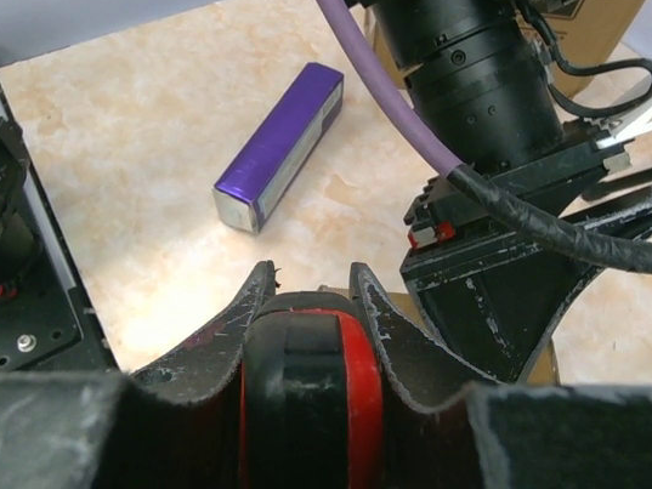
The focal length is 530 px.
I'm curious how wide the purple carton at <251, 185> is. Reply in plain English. To grasp the purple carton at <251, 185>, the gripper must open about 2.2 inches.
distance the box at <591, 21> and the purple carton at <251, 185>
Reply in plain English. Measured in 3D, the distance from the box at <591, 21> to the purple carton at <251, 185> is 14.4 inches.
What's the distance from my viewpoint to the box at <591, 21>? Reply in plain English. From where the picture was taken, the box at <591, 21> is about 20.1 inches away.
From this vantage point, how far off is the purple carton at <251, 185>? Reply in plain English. Looking through the camera, the purple carton at <251, 185> is about 17.7 inches away.
